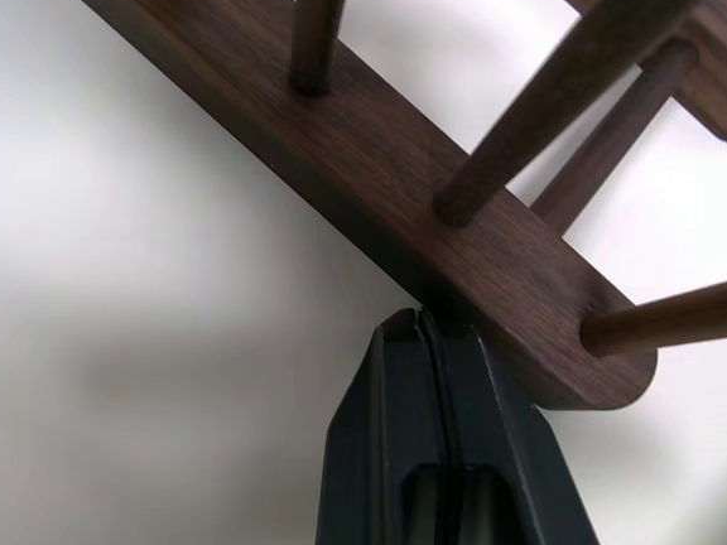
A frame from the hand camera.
extra depth of point <608, 126> over point <172, 466> (cm): 4.1
point <269, 177> distance from viewpoint (cm): 10.9
point <187, 96> observed depth (cm): 10.9
d(point <187, 96>, point <438, 177>) (cm): 5.9
point <409, 245> z distance from camera (cm): 9.0
